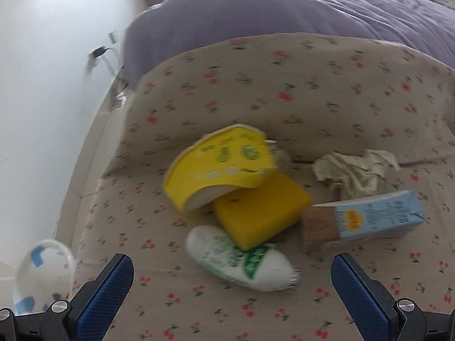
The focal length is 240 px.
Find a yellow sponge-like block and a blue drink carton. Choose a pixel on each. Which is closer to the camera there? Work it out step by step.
Yellow sponge-like block: pixel (262, 214), depth ≈ 21.5 cm
Blue drink carton: pixel (367, 221), depth ≈ 18.0 cm
Compare the depths: 18.0 < 21.5
Answer: blue drink carton
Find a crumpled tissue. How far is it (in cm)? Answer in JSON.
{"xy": [355, 171], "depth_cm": 22.6}
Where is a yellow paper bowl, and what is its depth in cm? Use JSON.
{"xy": [220, 167], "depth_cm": 21.1}
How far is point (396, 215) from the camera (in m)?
0.175
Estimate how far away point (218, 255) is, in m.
0.219
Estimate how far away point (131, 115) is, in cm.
26.4
